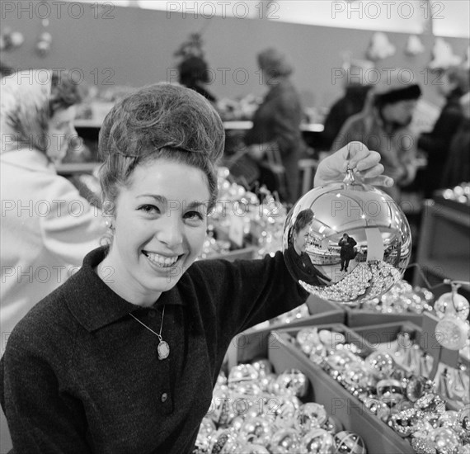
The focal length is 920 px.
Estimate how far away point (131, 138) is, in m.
1.449
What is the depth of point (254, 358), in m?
2.175
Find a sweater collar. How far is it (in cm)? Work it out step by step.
Position in the image: (103, 298)
Edges: (68, 289), (183, 305)
Apparent size = √((183 − 68)² + (305 − 289)²) = 116 px
True size ≈ 19.0 cm
Distance = focal length × true size ÷ apparent size = 920 × 19.0 ÷ 116 = 150.7 cm
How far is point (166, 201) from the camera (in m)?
1.446
